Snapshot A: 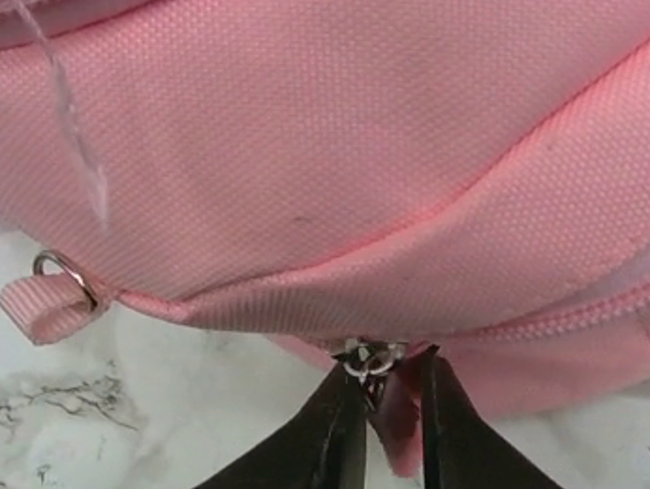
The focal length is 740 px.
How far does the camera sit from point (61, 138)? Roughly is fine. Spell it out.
nine centimetres

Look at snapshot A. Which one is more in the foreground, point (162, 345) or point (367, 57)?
point (367, 57)

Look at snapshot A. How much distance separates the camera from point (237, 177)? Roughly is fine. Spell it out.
nine centimetres

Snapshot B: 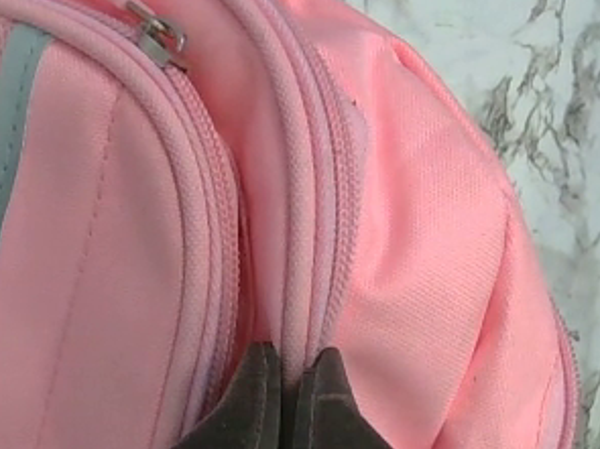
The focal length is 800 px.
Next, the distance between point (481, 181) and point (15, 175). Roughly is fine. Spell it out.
nine centimetres

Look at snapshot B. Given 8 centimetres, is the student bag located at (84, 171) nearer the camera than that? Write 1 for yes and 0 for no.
0

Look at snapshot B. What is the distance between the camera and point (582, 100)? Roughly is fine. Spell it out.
forty-eight centimetres

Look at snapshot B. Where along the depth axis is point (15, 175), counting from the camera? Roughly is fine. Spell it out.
sixteen centimetres

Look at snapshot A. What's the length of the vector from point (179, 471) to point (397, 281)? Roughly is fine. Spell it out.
fifteen centimetres

